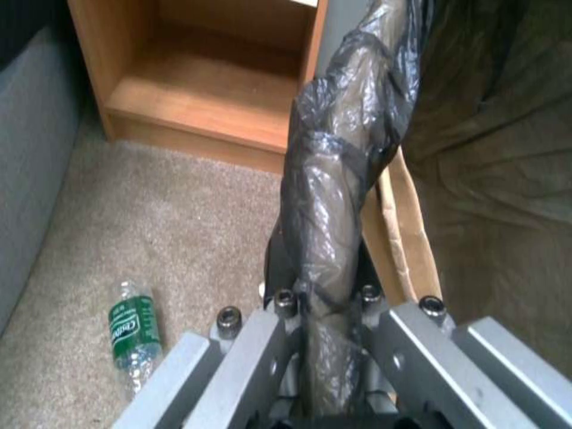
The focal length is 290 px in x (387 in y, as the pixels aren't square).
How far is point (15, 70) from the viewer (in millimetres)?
426

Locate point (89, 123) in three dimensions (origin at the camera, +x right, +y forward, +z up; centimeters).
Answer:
(-42.9, 64.6, 15.6)

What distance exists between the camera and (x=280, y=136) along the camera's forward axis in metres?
0.634

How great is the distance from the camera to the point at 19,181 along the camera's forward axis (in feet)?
1.454

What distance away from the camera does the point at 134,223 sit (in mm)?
556

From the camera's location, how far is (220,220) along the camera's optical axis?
592mm

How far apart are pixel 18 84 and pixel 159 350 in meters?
0.362

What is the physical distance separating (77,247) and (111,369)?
0.185 metres

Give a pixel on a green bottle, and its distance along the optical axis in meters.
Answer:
[133, 334], 0.408 meters

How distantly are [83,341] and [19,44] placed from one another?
34.4cm

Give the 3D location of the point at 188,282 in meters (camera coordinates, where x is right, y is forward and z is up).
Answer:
(-0.169, 0.522, -0.087)

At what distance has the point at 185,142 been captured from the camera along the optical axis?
25.27 inches

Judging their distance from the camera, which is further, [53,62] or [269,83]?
[269,83]

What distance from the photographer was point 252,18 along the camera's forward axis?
76.2 centimetres

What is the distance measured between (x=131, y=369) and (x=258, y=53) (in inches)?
24.42

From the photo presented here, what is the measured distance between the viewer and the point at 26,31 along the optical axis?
0.440 meters

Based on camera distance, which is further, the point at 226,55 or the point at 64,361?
the point at 226,55

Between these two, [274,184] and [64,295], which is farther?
[274,184]
